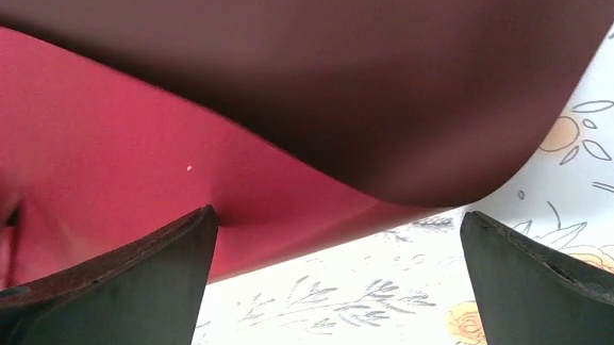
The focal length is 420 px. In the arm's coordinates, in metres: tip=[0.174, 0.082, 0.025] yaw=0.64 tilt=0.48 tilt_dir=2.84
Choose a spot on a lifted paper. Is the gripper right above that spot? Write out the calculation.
Lifted paper: at (319, 40)
Going straight down, the gripper lands at: (337, 219)
Offset right in the image: about -0.010 m
Offset up in the image: about 0.059 m
Image right, in the arm's axes = (cos(yaw), sin(yaw)) = (cos(0.64), sin(0.64)) = (0.802, 0.597)
Image up, in the arm's axes = (-sin(yaw), cos(yaw)) = (-0.597, 0.802)
Move = offset right * image right + offset up * image up = -0.010 * (0.802, 0.597) + 0.059 * (-0.597, 0.802) = (-0.043, 0.041) m
New position = tip + move = (0.174, 0.082) + (-0.043, 0.041) = (0.131, 0.123) m
Length of the move = sqrt((-0.043)^2 + 0.041^2) = 0.059 m
Lined up (within 0.02 m)? 0.059 >= 0.02, so no
